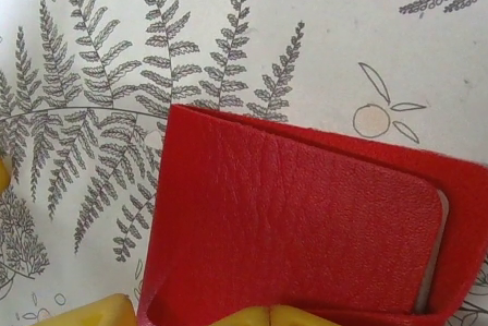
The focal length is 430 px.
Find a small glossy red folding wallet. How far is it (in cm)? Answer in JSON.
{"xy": [334, 227], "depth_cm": 9.2}
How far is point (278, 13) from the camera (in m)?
0.109
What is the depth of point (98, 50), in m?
0.144
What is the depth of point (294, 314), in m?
0.085
